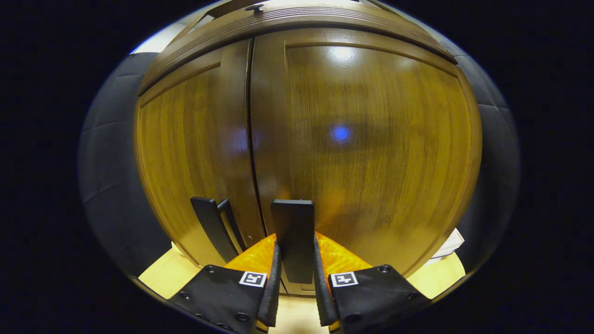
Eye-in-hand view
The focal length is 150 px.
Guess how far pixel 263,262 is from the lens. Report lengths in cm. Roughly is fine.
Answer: 8 cm
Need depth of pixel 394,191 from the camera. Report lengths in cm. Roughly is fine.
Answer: 12 cm
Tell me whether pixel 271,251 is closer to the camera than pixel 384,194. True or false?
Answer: True
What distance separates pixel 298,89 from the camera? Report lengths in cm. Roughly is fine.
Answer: 11 cm
